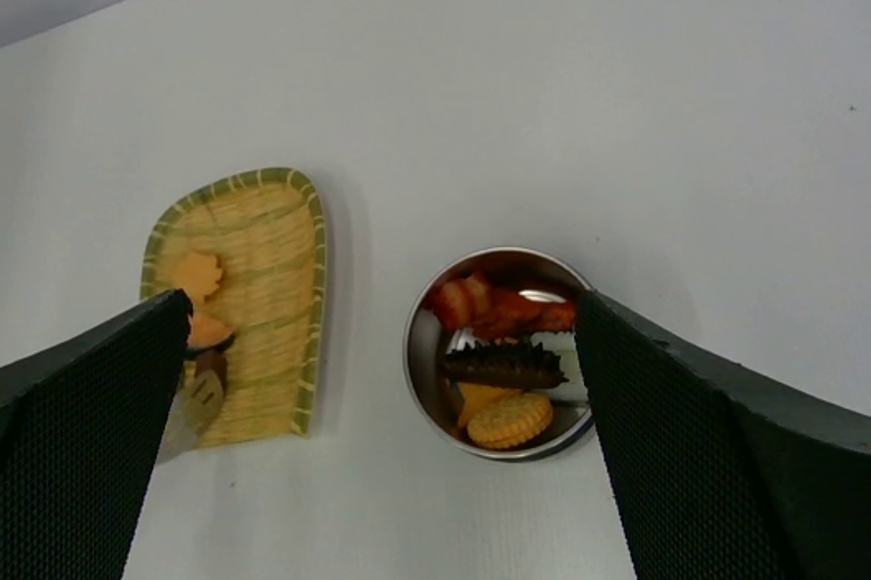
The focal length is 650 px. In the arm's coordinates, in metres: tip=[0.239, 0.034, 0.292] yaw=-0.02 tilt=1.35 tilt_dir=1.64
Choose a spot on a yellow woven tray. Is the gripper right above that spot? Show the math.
Yellow woven tray: pixel (258, 219)
Spot straight below the gripper: (557, 431)
Offset right in the picture: about -0.224 m
Offset up in the picture: about 0.178 m
Picture right, in the arm's axes = (cos(yaw), sin(yaw)) = (cos(-0.02), sin(-0.02)) = (1.000, -0.020)
Picture up, in the arm's axes = (-sin(yaw), cos(yaw)) = (0.020, 1.000)
Move = offset right * picture right + offset up * picture up = -0.224 * (1.000, -0.020) + 0.178 * (0.020, 1.000) = (-0.220, 0.182) m
New position = tip + move = (0.239, 0.034) + (-0.220, 0.182) = (0.019, 0.216) m
Distance to move = sqrt((-0.220)^2 + 0.182^2) = 0.286 m
Lined up (within 0.02 m)? 0.286 >= 0.02, so no
